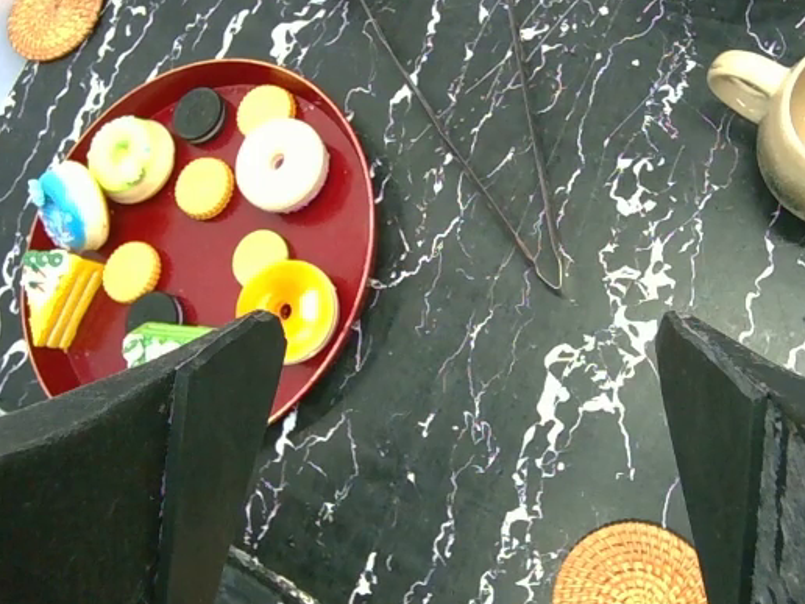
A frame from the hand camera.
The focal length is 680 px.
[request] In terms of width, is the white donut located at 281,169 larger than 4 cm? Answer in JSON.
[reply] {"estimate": true}
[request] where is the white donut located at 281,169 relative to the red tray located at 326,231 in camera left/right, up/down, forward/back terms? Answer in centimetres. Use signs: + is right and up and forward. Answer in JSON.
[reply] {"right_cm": -3.0, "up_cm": 4.4, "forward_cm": -0.9}
